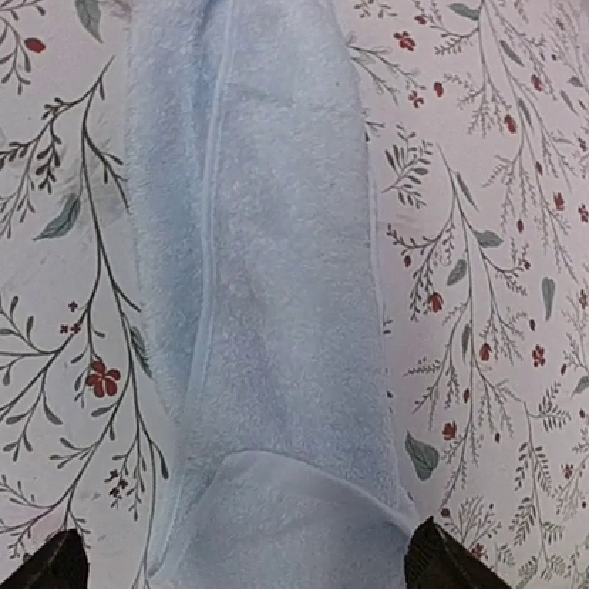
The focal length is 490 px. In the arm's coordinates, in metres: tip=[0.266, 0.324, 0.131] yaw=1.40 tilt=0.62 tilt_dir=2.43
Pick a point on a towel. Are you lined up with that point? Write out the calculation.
Towel: at (285, 524)
Where the gripper would land if lowered vertically: (153, 447)
Gap right in the image: about 0.049 m
Gap up in the image: about -0.032 m
Image right, in the arm's axes = (cos(yaw), sin(yaw)) = (cos(1.40), sin(1.40)) = (0.170, 0.985)
Image up, in the arm's axes = (-sin(yaw), cos(yaw)) = (-0.985, 0.170)
Move = gap right * image right + gap up * image up = 0.049 * (0.170, 0.985) + (-0.032) * (-0.985, 0.170) = (0.040, 0.043) m
New position = tip + move = (0.266, 0.324) + (0.040, 0.043) = (0.306, 0.367) m
Length of the move = sqrt(0.040^2 + 0.043^2) = 0.059 m
Lined up (within 0.02 m)? 0.059 >= 0.02, so no
